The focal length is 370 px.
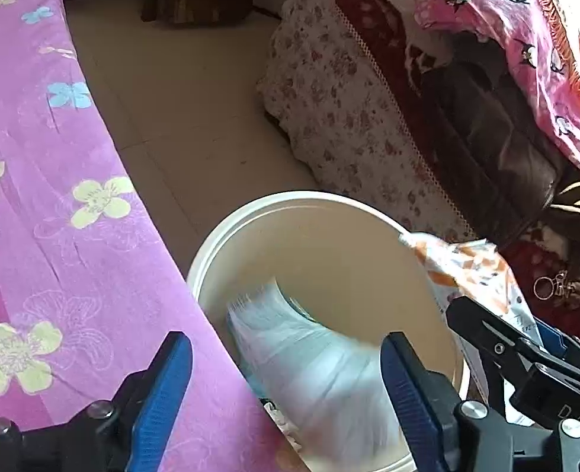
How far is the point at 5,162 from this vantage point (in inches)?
6.38

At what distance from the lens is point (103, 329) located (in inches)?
5.52

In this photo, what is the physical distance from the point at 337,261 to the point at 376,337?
0.359 ft

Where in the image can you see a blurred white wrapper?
(314, 360)

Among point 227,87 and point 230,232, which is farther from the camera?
point 227,87

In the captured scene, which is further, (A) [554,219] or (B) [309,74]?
(B) [309,74]

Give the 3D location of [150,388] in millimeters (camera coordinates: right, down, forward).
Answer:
(-36, 39, 83)

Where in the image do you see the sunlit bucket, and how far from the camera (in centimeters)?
(326, 224), 36.9 centimeters

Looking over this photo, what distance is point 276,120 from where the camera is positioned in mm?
981

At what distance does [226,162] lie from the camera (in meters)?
0.834

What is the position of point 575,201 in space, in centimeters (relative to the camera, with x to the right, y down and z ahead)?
(43.6, -5.5, 42.8)

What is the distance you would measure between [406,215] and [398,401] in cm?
58.8

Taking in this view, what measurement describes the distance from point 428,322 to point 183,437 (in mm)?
294

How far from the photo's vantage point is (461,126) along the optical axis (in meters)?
0.465

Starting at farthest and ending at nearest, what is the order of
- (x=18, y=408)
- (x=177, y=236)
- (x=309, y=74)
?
(x=309, y=74) → (x=177, y=236) → (x=18, y=408)

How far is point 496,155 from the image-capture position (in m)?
0.449

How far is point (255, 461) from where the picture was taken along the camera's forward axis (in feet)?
0.433

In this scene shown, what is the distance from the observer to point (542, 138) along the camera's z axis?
1.481 feet

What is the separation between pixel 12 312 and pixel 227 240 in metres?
0.184
